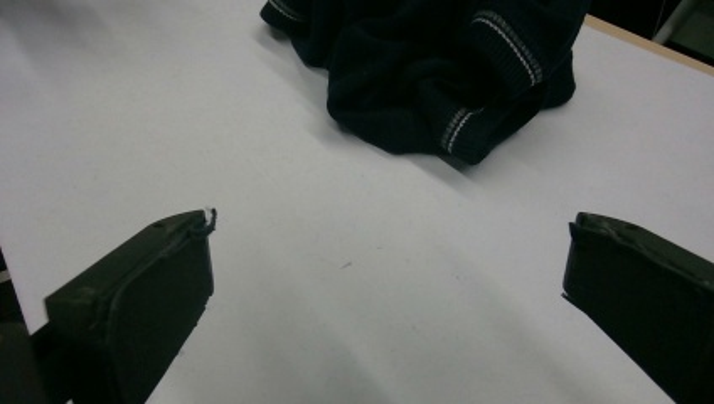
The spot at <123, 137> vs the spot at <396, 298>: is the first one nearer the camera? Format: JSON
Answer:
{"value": false}
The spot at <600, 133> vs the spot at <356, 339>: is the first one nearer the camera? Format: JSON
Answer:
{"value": false}
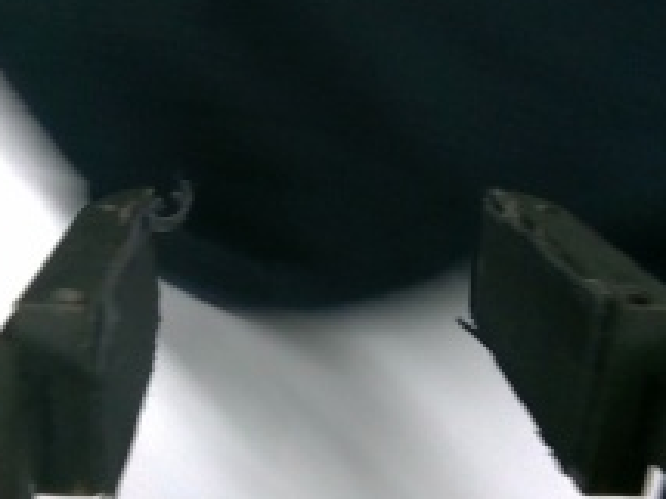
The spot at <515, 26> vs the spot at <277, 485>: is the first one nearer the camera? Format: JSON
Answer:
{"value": false}
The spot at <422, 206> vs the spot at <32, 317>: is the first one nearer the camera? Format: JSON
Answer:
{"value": false}
